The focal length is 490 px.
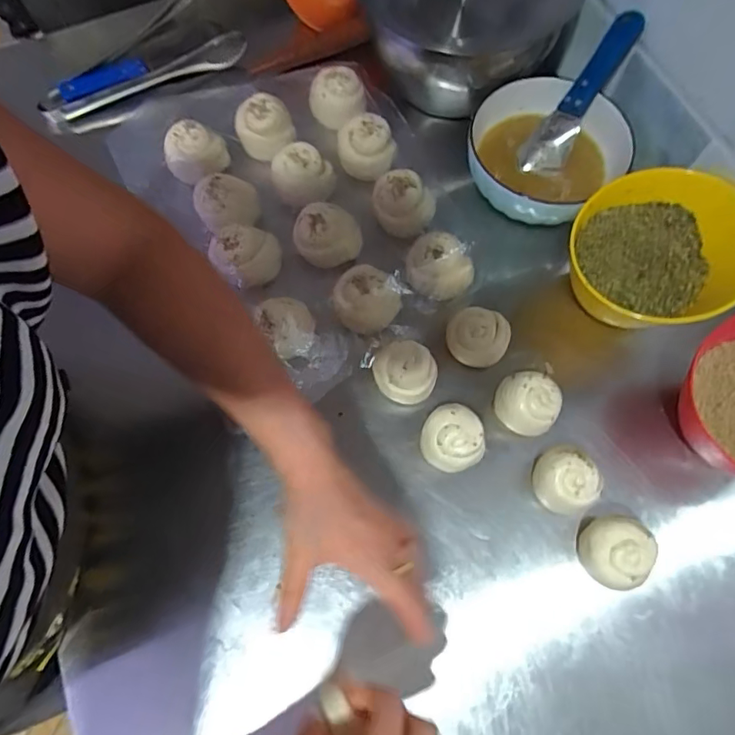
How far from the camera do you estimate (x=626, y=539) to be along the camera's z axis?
431 millimetres

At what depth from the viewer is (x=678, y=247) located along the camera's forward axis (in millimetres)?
515

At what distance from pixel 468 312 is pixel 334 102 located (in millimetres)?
329

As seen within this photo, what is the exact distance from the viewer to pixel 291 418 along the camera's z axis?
368mm

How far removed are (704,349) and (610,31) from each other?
377mm

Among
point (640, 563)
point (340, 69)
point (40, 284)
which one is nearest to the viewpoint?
point (40, 284)

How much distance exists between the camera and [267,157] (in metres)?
0.62

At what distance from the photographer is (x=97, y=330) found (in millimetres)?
626

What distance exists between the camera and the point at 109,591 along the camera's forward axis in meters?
0.49

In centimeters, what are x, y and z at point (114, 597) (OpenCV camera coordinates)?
(-25.7, 23.4, 50.2)

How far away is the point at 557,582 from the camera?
0.47m

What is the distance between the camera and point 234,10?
2.535 ft

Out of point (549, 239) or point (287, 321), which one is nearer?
point (287, 321)

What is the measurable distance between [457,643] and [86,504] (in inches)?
15.19

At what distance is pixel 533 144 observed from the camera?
57.0 cm

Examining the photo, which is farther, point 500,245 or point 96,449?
point 500,245

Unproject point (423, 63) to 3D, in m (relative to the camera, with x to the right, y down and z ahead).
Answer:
(0.063, -0.346, 0.562)

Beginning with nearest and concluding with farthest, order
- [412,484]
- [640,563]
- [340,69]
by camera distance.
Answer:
1. [640,563]
2. [412,484]
3. [340,69]

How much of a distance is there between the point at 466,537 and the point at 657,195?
0.40 metres

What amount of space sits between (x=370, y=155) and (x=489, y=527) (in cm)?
44.1

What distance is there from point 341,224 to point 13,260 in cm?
32.9

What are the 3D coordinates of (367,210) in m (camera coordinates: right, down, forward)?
(0.000, -0.202, 0.635)

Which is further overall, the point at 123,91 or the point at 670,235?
the point at 123,91
